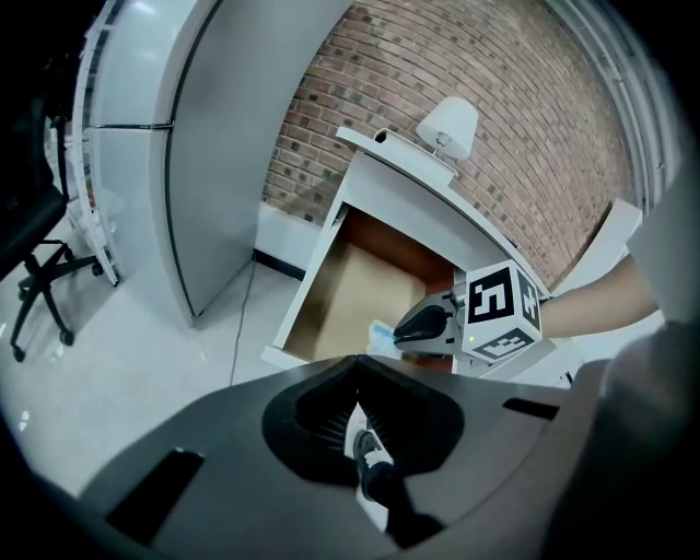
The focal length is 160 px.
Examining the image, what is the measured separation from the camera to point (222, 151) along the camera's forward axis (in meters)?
0.330

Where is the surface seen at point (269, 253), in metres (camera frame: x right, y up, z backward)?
(-0.483, 0.137, -0.900)

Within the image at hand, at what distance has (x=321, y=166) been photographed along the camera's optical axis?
0.668m

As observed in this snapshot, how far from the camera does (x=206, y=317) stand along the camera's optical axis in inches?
22.00

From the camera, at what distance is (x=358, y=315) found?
0.330 m

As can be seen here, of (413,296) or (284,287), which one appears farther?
(284,287)

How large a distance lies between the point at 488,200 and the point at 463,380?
0.985 meters

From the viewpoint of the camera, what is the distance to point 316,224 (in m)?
0.839

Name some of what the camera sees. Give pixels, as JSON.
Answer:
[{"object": "grey cabinet", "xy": [218, 143]}]

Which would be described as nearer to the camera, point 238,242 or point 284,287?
point 238,242

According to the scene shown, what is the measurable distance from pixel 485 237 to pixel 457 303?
173 millimetres

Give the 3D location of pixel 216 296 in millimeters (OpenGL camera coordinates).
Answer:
(-640, -96, -644)

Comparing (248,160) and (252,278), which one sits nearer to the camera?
(248,160)

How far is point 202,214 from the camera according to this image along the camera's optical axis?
1.269 feet

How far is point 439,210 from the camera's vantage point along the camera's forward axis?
0.238 metres

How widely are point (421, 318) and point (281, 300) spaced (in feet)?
2.495

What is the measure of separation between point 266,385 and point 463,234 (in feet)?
1.072

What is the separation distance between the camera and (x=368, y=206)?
0.827 ft
